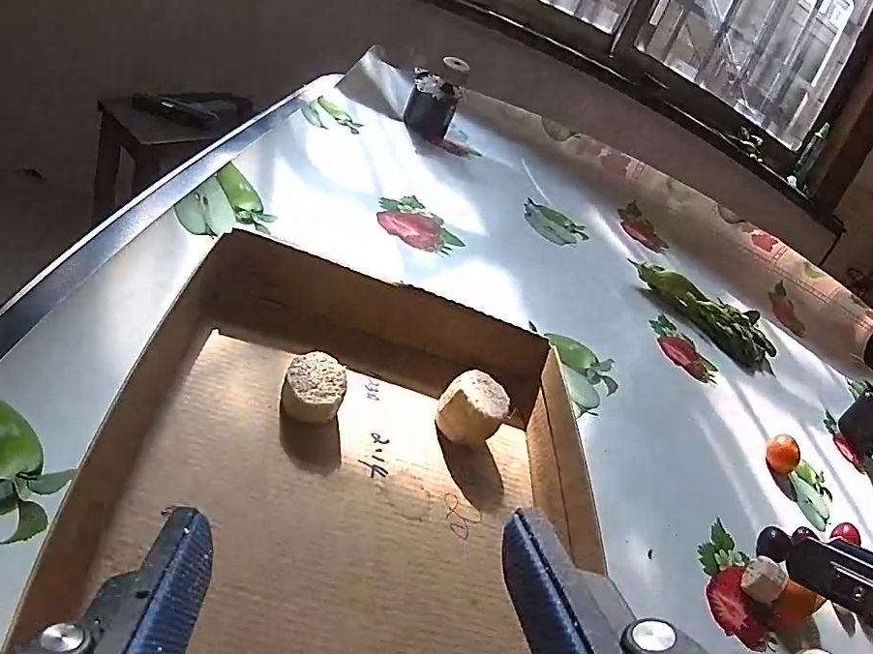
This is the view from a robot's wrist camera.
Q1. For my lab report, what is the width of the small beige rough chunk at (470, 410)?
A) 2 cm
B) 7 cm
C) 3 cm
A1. C

